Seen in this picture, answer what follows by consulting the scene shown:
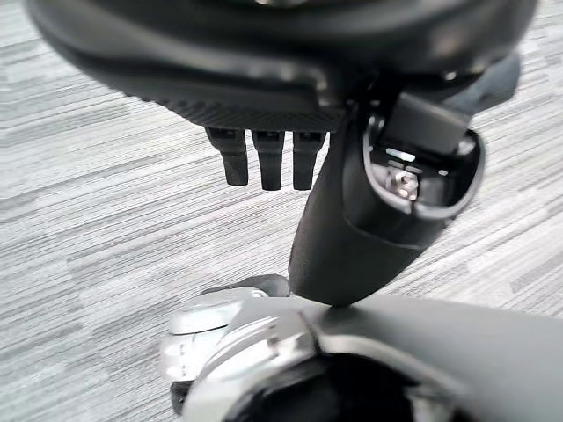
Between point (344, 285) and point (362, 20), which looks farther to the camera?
point (344, 285)

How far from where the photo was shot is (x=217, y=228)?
1.847 ft

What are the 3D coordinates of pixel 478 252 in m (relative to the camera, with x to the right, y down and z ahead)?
(0.456, 0.076, 0.663)

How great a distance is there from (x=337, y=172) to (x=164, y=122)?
0.620 metres

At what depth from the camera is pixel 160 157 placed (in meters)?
0.563

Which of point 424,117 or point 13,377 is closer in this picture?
point 424,117

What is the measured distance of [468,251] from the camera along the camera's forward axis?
2.164ft

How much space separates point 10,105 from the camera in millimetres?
533

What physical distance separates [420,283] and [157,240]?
0.590 meters

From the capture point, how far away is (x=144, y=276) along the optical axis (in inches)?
20.98

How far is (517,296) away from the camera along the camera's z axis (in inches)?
26.06

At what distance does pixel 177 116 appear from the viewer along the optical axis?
57.9cm

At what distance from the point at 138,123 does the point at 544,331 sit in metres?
0.675

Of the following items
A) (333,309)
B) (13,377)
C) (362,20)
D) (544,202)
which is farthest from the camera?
(544,202)

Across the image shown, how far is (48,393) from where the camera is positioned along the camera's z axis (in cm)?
48.7

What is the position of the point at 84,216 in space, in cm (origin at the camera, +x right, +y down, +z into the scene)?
(-41.5, -1.1, 53.0)

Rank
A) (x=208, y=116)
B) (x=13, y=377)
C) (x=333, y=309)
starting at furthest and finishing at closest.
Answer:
1. (x=13, y=377)
2. (x=333, y=309)
3. (x=208, y=116)

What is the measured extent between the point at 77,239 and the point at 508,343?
2.166 ft

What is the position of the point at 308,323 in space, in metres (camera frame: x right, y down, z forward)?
(0.006, 0.039, 0.104)

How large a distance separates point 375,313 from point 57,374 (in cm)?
66.1

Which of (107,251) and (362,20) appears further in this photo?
(107,251)

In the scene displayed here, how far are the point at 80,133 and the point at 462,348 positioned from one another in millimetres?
708

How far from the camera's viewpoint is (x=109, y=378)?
504mm
